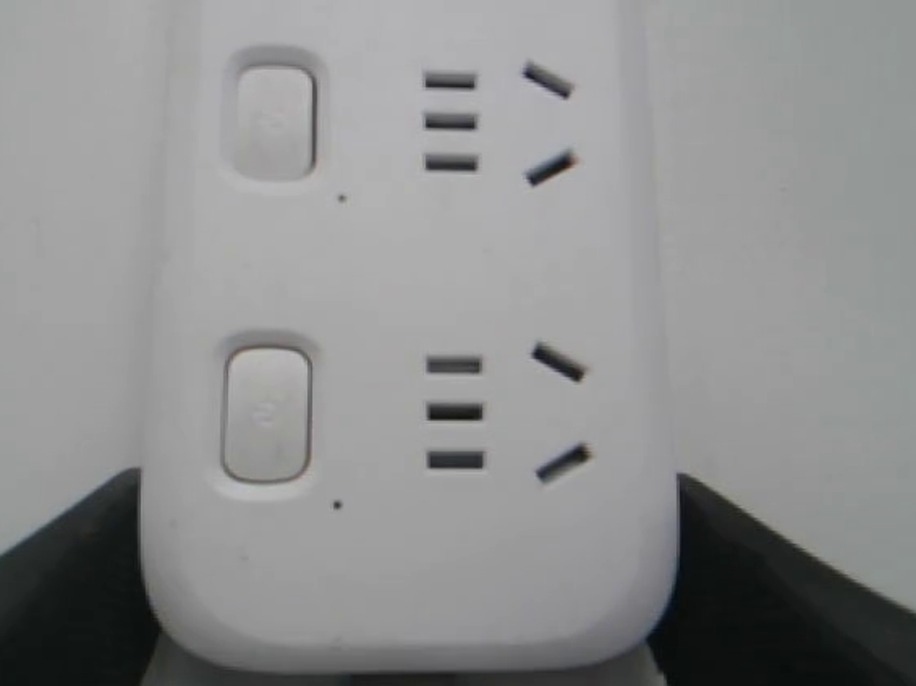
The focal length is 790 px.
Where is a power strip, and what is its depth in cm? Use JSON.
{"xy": [410, 470], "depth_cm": 9.4}
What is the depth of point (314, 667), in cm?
9.0
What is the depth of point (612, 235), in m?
0.103
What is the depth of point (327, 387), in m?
0.096
